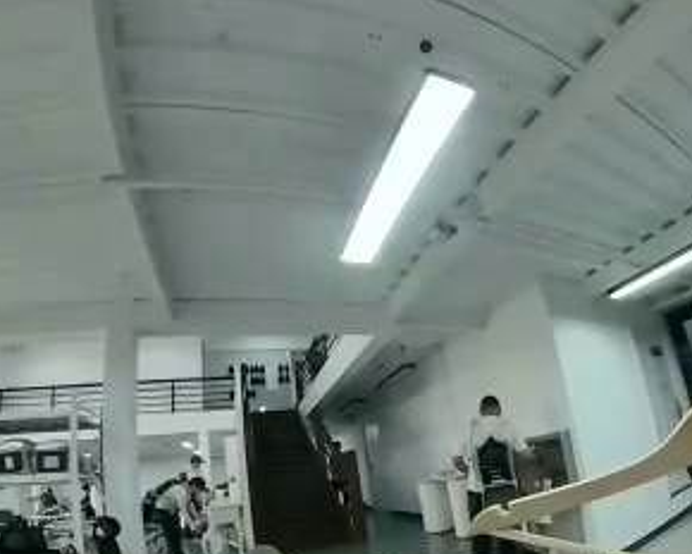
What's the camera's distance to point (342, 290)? 3.28 m.
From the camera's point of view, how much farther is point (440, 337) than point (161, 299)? 1.83 m.
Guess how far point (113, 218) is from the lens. 2.14 m.
